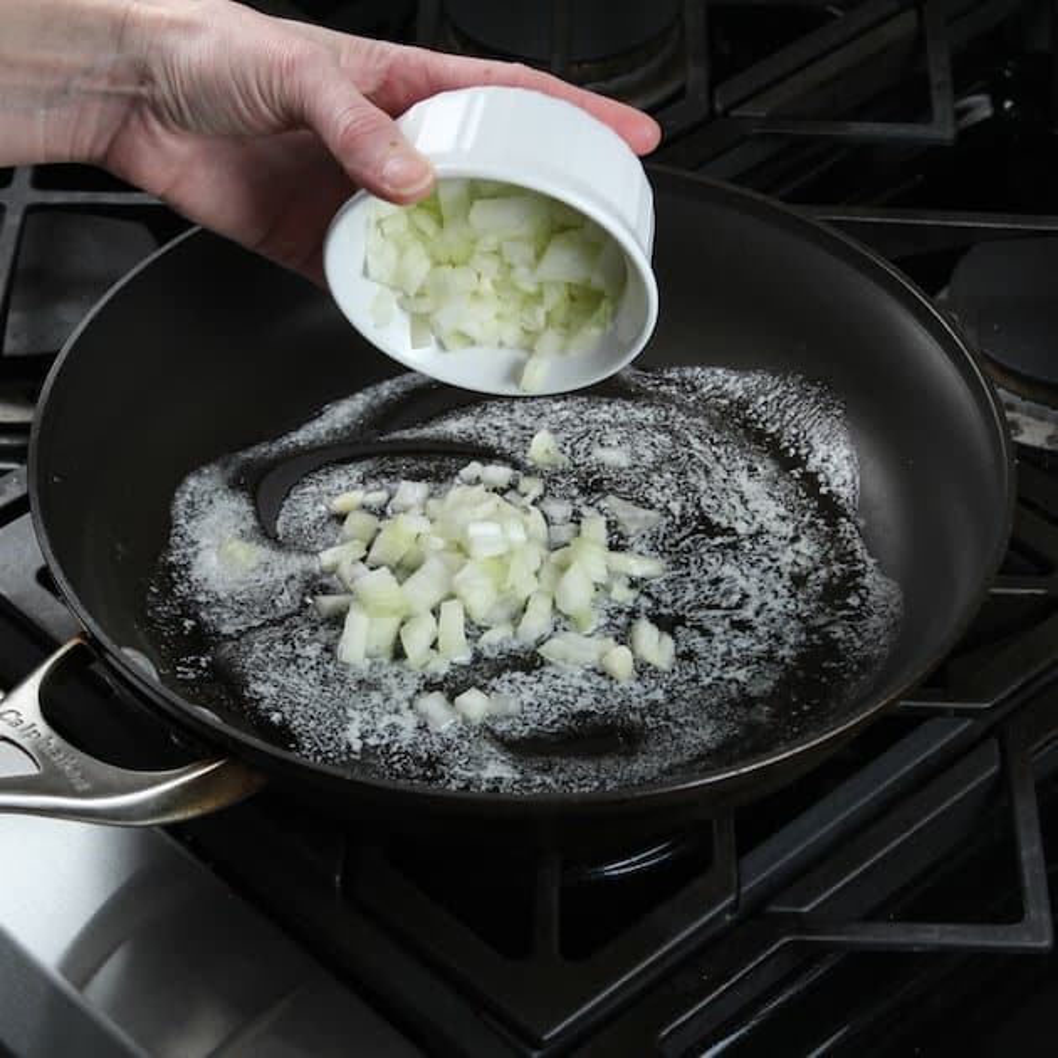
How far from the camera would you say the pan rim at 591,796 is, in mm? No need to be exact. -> roughly 572 mm
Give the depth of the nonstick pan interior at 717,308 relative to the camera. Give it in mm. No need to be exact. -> roughly 790 mm
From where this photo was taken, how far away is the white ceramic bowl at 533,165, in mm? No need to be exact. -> roughly 641 mm
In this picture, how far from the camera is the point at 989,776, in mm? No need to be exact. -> roughly 650 mm
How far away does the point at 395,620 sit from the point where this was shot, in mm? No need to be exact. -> roughly 687 mm
